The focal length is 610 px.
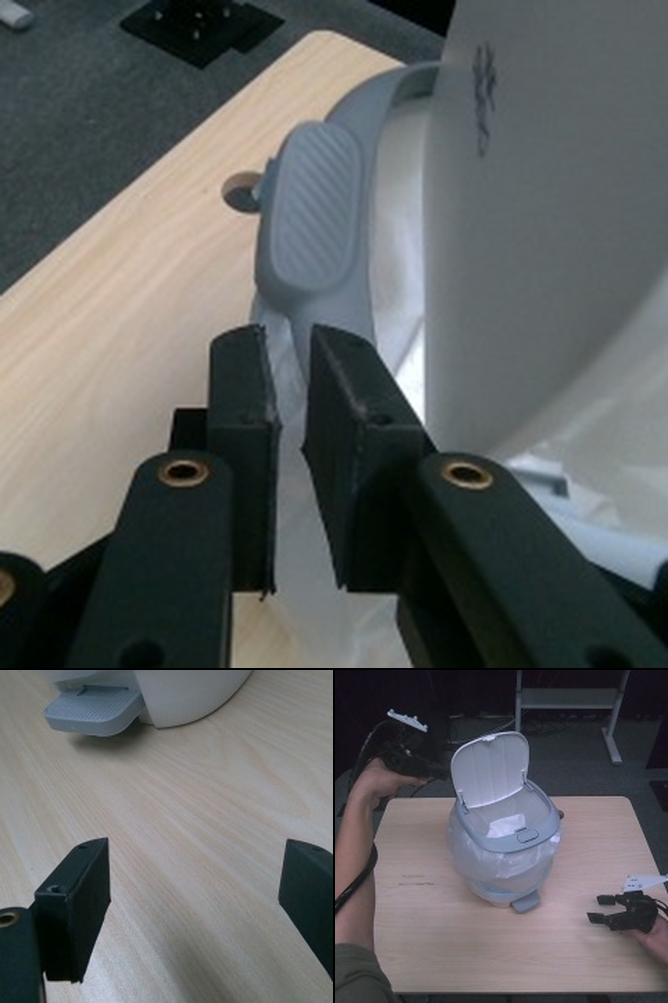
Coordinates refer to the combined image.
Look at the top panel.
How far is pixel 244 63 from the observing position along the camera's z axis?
5.436 ft

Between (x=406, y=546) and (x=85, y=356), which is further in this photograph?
(x=85, y=356)

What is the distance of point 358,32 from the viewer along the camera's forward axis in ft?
5.969

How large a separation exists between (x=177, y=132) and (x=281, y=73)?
95.8cm

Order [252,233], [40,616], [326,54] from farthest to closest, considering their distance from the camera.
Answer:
[326,54] > [252,233] > [40,616]

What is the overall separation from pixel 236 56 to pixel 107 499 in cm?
157.5

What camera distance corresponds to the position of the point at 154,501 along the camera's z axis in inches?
2.50

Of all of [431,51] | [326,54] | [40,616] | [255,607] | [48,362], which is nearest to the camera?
[40,616]

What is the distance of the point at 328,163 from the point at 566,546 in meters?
0.146

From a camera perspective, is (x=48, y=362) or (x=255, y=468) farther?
(x=48, y=362)

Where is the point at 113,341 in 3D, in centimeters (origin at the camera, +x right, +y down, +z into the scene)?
(-16.0, 0.6, 42.0)

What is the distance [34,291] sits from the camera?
42.6cm

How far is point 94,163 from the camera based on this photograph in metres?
1.370

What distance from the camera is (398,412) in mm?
83

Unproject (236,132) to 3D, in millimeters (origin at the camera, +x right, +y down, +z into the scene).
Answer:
(-92, -186, 555)

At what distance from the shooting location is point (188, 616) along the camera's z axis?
0.162 feet

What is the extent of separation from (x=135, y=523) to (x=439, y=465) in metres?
0.037

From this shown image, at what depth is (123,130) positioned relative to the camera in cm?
144.7

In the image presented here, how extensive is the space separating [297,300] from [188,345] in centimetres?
28.6

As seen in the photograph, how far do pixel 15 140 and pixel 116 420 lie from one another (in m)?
1.267

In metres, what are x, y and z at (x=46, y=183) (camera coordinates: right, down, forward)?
(-0.664, -0.350, 1.313)

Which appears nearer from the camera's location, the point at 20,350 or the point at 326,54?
the point at 20,350

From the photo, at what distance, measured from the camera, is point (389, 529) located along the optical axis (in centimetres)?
8.1
